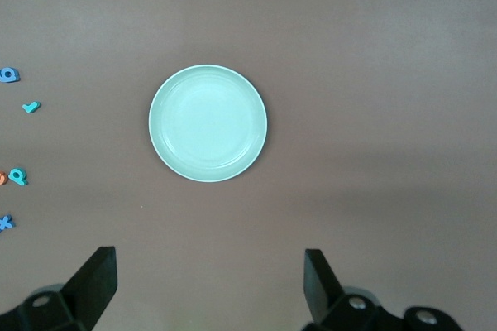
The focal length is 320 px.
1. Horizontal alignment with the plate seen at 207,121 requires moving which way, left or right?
left
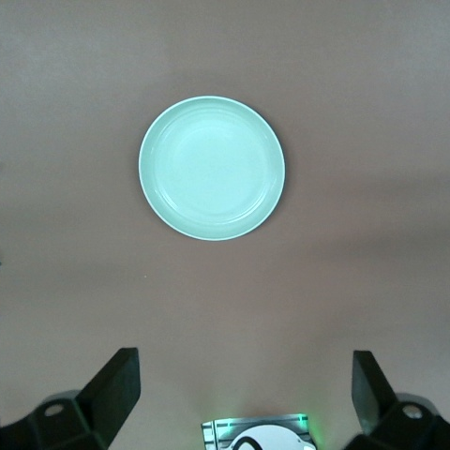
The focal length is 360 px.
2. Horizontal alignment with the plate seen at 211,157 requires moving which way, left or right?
left
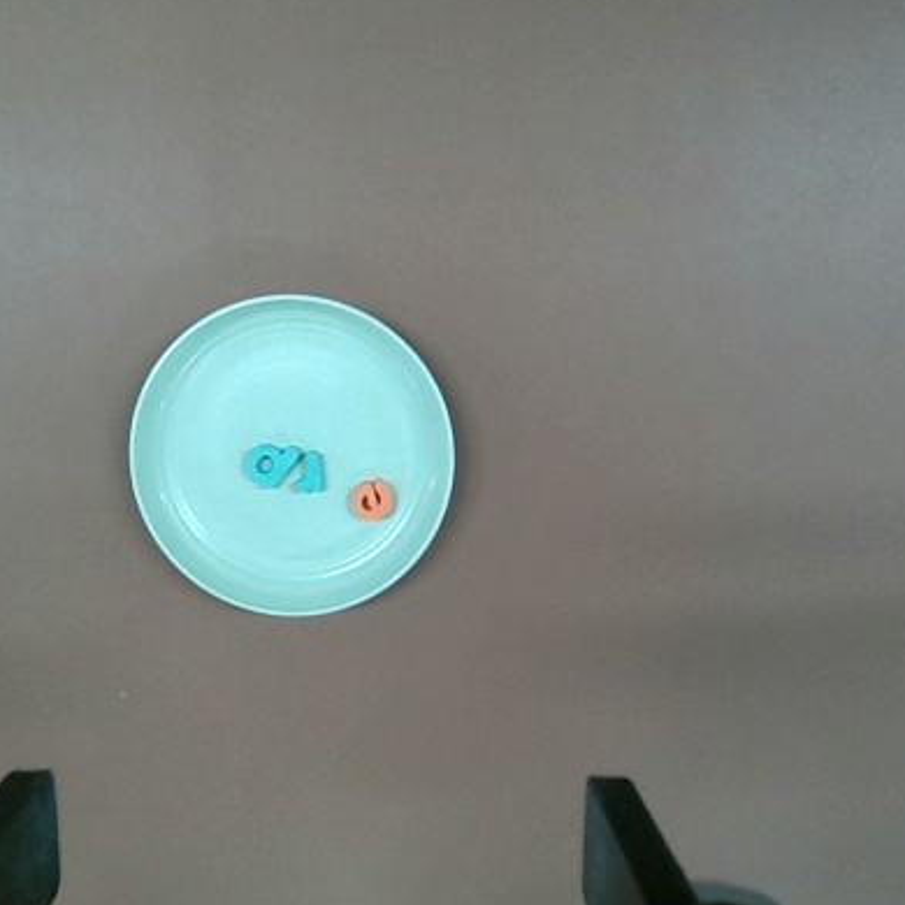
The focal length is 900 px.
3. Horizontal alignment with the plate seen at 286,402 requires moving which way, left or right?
left
